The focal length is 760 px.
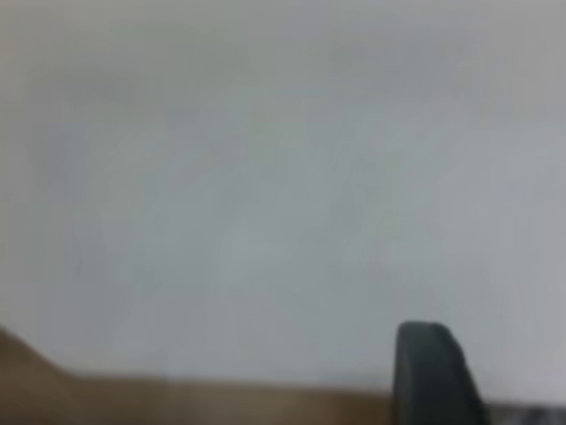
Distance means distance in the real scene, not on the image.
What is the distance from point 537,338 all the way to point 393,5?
216 mm

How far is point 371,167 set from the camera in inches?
17.91

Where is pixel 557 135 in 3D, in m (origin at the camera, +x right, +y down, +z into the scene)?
(0.161, -0.046, 0.462)

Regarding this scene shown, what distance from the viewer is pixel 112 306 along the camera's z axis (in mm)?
431

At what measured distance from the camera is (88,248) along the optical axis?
0.439 metres

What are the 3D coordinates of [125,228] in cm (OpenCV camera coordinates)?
(-9.2, 0.9, 44.3)

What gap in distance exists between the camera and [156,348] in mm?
426

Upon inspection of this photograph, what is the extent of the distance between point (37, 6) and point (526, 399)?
37.4 cm

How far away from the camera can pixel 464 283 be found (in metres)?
0.440

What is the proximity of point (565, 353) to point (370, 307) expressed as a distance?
0.352 feet

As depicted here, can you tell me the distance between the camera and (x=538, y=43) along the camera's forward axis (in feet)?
1.562

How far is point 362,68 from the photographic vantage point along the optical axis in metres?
0.471

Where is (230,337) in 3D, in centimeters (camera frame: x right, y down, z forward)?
(-2.9, 7.0, 42.9)

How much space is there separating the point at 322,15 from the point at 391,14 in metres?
0.043

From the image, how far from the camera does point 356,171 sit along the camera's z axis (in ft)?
1.490

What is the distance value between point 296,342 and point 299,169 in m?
0.101

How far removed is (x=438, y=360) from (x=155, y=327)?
0.335 meters

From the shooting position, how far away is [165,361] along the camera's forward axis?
1.395 ft
